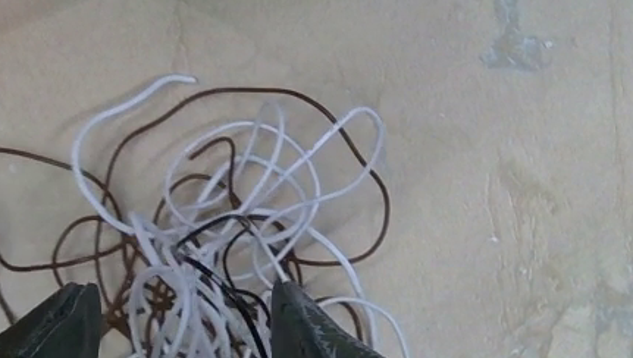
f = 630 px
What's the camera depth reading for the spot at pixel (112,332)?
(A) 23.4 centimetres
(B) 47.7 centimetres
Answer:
(A) 23.4 centimetres
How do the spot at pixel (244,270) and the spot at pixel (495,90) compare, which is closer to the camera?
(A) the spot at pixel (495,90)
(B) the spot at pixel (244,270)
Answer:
(B) the spot at pixel (244,270)
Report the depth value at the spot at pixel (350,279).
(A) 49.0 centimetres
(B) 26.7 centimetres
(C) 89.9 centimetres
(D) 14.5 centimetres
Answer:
(B) 26.7 centimetres
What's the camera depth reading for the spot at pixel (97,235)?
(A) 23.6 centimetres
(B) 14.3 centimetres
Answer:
(A) 23.6 centimetres
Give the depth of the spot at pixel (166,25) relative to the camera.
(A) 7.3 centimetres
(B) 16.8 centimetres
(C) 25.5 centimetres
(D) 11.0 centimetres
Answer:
(C) 25.5 centimetres
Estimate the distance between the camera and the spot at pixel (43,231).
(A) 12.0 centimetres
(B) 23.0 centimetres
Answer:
(B) 23.0 centimetres
